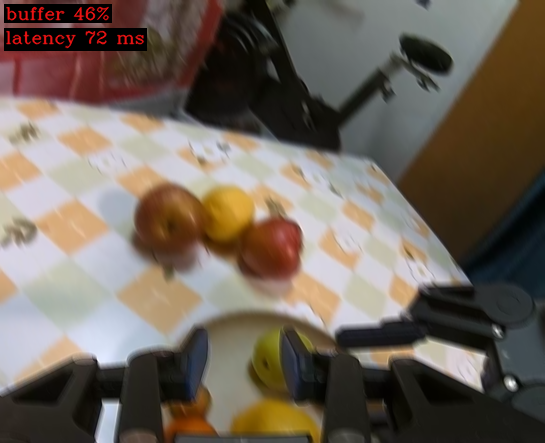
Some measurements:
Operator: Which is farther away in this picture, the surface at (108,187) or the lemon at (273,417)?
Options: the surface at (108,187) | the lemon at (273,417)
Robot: the surface at (108,187)
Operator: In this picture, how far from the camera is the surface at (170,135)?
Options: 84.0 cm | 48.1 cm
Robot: 48.1 cm
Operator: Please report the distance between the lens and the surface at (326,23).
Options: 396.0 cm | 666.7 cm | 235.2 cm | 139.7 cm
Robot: 139.7 cm
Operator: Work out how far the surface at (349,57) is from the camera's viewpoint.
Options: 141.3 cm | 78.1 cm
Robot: 141.3 cm
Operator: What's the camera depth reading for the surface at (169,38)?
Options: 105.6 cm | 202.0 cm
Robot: 105.6 cm
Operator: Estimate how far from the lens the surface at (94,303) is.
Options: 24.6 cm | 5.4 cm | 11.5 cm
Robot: 24.6 cm
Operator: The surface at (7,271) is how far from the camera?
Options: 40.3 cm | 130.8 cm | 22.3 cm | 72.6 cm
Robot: 22.3 cm
